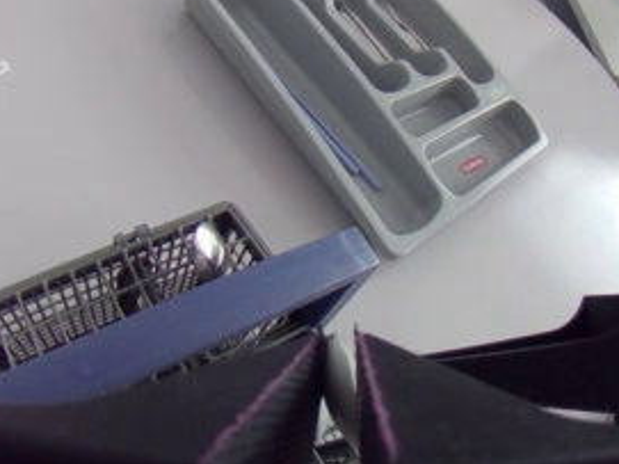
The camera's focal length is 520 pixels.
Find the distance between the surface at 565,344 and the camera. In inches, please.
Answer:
4.6 in.
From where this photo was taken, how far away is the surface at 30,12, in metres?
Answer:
0.433 m.
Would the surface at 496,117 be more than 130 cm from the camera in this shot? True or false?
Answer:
False.
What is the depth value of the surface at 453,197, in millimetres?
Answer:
444 mm.
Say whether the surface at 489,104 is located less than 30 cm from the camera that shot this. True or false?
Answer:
False.
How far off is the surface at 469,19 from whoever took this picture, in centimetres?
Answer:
67.4 cm.
